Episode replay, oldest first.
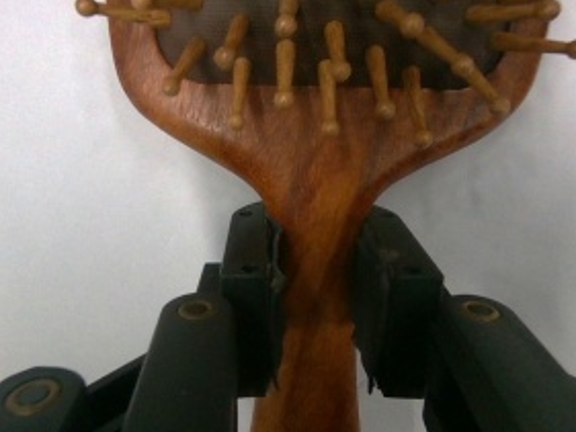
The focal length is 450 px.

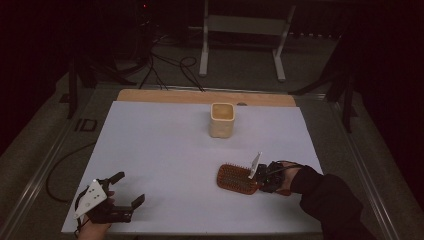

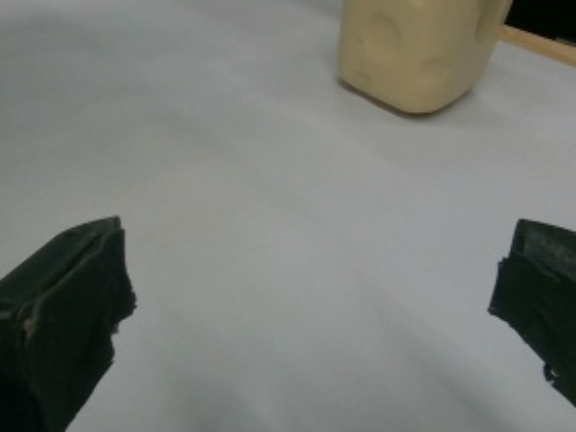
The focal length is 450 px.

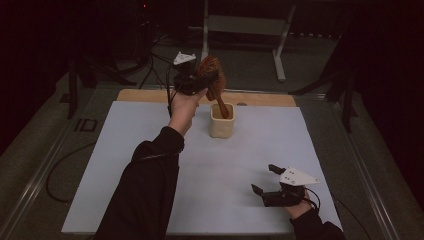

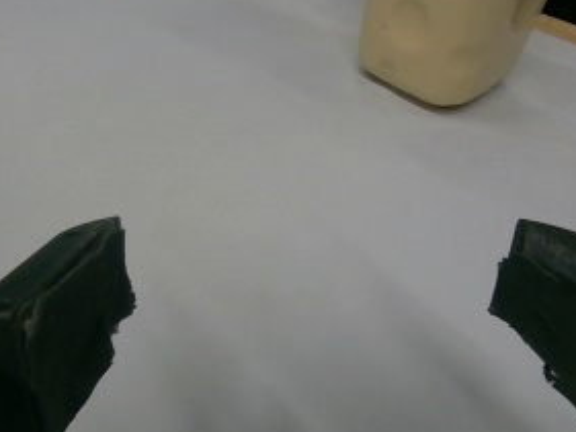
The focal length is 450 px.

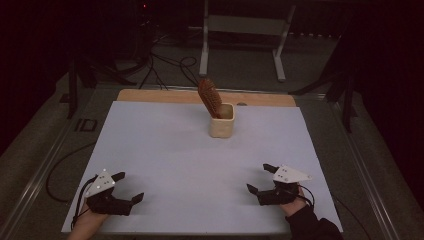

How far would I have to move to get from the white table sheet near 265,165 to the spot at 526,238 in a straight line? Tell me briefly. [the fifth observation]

approx 16.3 centimetres

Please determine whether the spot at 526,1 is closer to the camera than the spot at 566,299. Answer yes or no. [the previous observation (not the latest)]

no

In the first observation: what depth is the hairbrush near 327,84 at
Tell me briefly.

Around 6.9 centimetres.

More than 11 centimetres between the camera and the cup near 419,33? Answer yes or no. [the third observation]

yes

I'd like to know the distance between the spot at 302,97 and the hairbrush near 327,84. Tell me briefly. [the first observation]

Looks like 0.7 centimetres.

